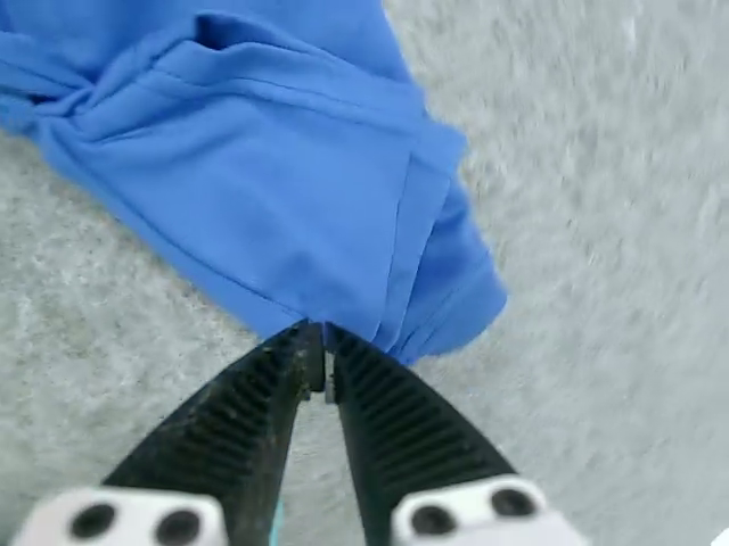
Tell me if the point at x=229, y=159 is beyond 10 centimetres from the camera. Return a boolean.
True
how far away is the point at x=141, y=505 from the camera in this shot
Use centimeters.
Somewhere near 7.5 centimetres.
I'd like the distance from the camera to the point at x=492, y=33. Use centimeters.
Close to 23.1 centimetres.
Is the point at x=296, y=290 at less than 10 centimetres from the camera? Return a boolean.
False
